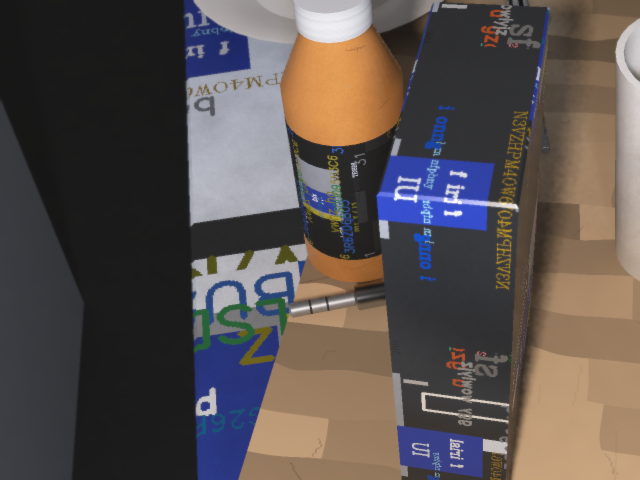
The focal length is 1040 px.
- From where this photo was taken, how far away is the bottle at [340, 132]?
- About 40.7cm.
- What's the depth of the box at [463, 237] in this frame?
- About 27.8cm.
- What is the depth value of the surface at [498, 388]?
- About 32.2cm.
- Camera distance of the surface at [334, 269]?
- About 46.8cm.
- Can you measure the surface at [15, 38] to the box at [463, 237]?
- About 220.1cm.
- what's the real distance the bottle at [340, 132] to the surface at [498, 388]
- About 13.1cm.
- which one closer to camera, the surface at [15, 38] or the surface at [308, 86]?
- The surface at [308, 86].
